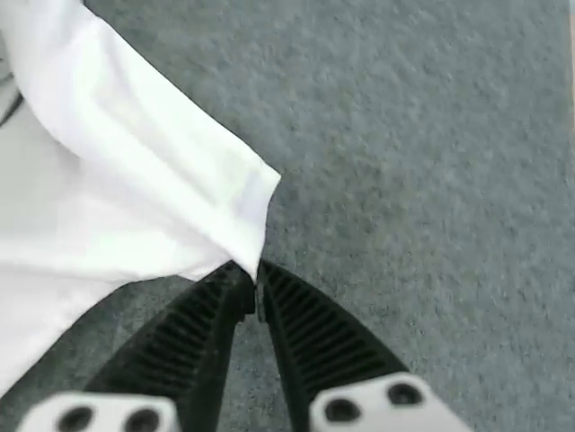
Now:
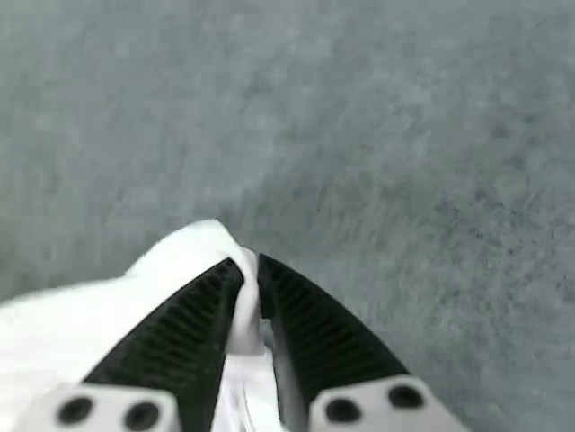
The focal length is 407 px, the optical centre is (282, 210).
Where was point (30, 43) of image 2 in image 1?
out of view
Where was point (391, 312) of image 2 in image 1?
[282, 66]
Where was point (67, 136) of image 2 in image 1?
out of view
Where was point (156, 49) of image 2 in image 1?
out of view
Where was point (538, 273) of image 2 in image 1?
[378, 67]
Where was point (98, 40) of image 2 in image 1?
out of view
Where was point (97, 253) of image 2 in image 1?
out of view
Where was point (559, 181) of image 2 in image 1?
[387, 14]
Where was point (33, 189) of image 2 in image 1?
out of view
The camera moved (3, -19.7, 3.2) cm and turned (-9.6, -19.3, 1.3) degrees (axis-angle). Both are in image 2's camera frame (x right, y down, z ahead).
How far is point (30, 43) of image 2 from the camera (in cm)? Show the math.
In image 1: out of view, so can't triangulate
Depth ~ 19.2 cm
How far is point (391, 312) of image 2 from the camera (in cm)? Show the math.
In image 1: (282, 66)
Lens distortion: small
Corrected for the turn = (282, 66) rotated by (9.6, 19.3, -1.3) degrees = (426, -31)
Shift in y = -31 - 312 = -343 px
Pixels from centre = -31 - 210 = -241 px
Depth = (focal length * move down - pixels from centre * move ahead) / shift = (407 * (-19.7) - (-241) * 3.2) / (-343) = (-8017.9 - (-771.2)) / (-343) = -7246.7 / (-343) = 21.1 cm
